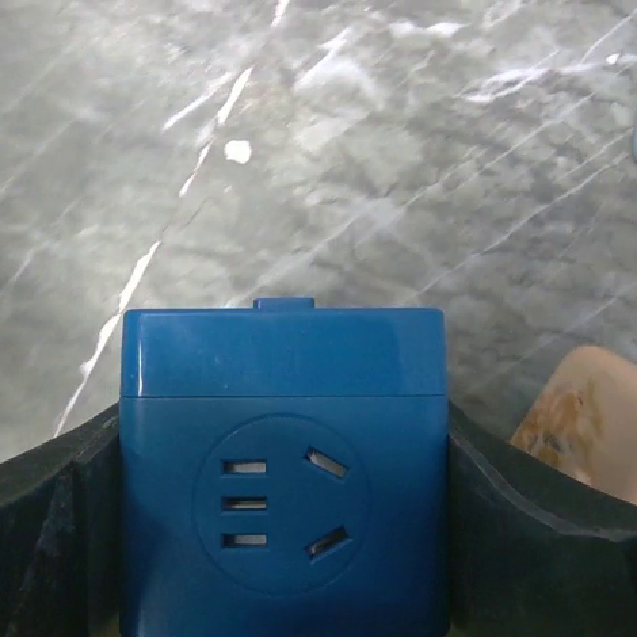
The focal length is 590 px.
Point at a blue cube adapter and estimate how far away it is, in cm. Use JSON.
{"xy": [285, 393], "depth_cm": 10.3}
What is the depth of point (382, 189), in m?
0.17
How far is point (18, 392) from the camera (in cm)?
19.6
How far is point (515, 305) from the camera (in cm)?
17.5
